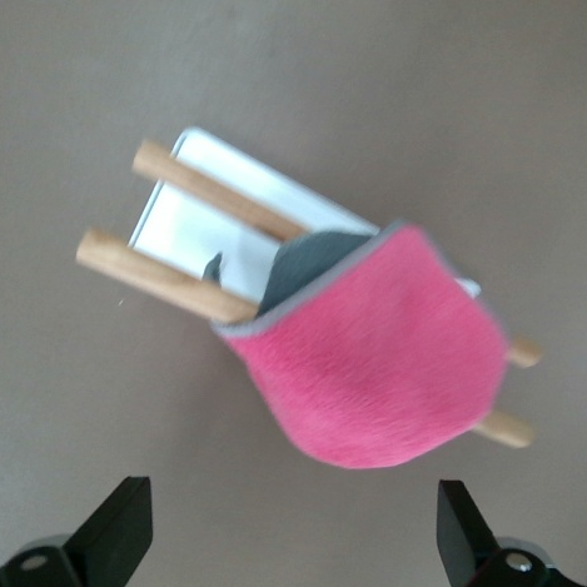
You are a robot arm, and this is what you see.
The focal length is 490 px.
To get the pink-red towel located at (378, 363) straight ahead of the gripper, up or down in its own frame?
Up
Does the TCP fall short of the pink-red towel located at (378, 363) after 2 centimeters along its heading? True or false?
True
